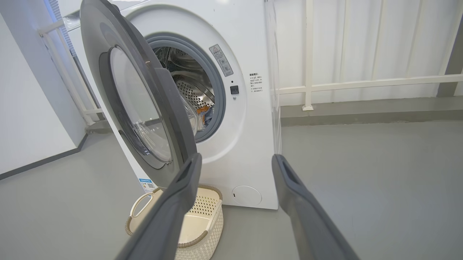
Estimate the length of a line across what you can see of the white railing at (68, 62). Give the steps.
True span ≈ 77.4 cm
Opposite edges: (49, 25), (94, 113)
Span in pixels = √((94 - 49)² + (113 - 25)²) = 99 px
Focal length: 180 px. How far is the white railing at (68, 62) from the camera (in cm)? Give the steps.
Depth = focal length × true span / span in pixels = 180 × 77.4 / 99 = 140.7 cm
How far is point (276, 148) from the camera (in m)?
0.515
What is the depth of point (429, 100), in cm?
98.6
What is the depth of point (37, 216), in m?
0.801
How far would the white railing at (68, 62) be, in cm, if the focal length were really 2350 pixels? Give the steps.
Depth = focal length × true span / span in pixels = 2350 × 77.4 / 99 = 1837.3 cm
